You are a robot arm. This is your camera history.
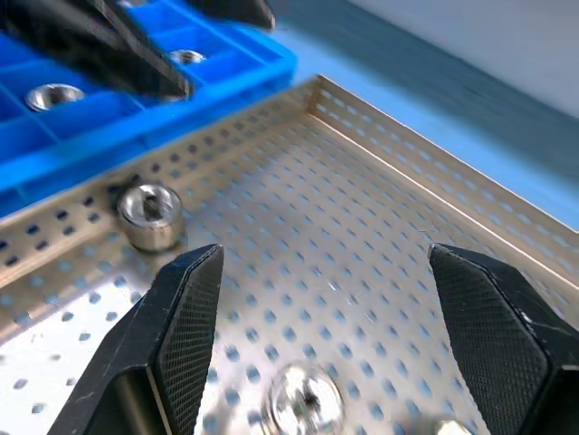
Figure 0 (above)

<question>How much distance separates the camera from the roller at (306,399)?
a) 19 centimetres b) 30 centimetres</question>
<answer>a</answer>
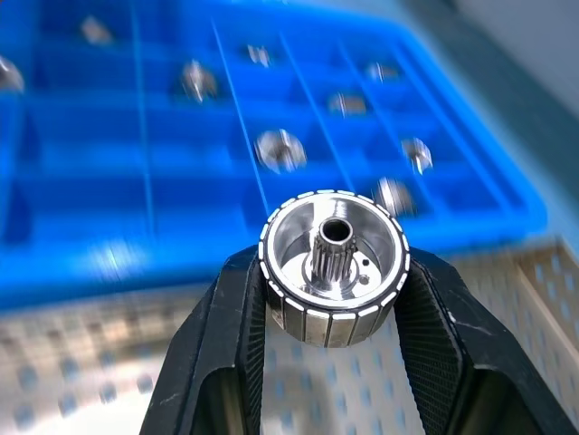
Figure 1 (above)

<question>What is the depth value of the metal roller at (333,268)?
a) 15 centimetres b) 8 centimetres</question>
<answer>b</answer>
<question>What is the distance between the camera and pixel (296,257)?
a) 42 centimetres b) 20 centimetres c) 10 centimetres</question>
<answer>c</answer>
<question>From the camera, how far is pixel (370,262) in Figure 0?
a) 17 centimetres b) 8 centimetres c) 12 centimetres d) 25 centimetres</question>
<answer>d</answer>
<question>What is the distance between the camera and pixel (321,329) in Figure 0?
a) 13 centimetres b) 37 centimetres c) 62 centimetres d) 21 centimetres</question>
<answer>d</answer>
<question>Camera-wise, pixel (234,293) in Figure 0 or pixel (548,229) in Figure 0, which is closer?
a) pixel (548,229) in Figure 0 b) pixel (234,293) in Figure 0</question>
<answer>b</answer>
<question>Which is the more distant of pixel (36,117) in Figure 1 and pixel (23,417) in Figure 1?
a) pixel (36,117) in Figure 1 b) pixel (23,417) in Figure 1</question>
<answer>a</answer>
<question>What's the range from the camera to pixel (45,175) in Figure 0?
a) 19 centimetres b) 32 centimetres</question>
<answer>a</answer>
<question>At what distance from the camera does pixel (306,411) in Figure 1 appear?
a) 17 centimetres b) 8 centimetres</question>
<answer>a</answer>
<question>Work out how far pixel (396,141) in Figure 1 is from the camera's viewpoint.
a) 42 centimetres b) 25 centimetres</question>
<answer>b</answer>
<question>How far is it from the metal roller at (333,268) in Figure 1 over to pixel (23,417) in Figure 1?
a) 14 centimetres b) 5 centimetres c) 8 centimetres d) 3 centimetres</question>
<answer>a</answer>
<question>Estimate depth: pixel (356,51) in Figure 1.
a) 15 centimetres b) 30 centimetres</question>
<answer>b</answer>
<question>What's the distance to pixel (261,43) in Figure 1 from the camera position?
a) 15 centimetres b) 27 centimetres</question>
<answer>b</answer>
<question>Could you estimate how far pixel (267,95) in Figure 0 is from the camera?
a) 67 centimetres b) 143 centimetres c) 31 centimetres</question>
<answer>c</answer>
